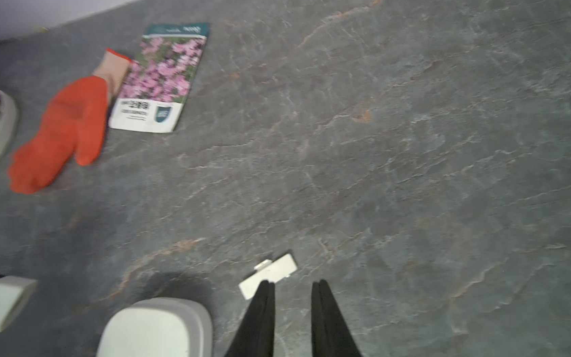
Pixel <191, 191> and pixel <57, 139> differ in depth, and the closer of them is pixel <191, 191>.
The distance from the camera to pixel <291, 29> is 31.1 centimetres.
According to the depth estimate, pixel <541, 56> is 23.3 centimetres from the camera.
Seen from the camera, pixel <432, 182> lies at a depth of 22.4 centimetres.
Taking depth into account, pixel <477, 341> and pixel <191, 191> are 30.2 centimetres apart.
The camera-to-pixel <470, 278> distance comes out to 19.9 centimetres.
